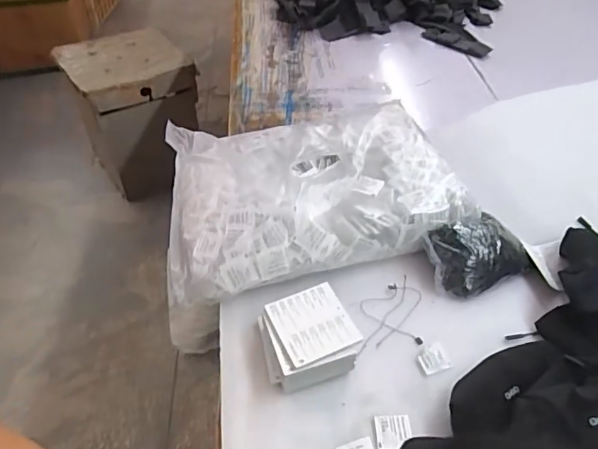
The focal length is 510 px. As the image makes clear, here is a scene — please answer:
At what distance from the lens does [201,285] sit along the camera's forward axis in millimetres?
713

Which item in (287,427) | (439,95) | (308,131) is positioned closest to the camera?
(287,427)

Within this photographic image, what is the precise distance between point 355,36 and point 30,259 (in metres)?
1.418

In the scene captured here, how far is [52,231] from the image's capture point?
2.094 metres

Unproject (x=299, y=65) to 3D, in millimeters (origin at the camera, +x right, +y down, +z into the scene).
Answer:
(3, -404, 1298)

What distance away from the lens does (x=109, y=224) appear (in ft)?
6.879

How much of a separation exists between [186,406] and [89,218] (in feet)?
3.267

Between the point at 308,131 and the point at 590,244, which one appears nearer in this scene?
the point at 590,244

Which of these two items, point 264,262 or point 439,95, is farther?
point 439,95

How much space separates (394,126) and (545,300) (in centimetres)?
38.7

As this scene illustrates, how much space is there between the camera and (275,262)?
70.3cm

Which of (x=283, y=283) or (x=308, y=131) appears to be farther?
(x=308, y=131)

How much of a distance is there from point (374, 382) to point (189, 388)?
98.7cm

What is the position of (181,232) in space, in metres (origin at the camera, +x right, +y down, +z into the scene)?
(-0.174, 0.012, 0.780)

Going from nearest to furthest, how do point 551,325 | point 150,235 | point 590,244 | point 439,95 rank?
point 551,325 < point 590,244 < point 439,95 < point 150,235

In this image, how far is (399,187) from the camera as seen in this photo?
774mm

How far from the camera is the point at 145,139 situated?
79.89 inches

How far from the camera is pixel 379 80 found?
122.1cm

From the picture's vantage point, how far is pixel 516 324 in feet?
2.215

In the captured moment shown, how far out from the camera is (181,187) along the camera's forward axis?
84.4 cm

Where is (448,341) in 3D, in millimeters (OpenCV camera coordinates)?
(197, 153, 658)

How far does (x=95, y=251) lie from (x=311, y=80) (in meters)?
1.188

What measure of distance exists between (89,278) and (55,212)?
46.1 cm
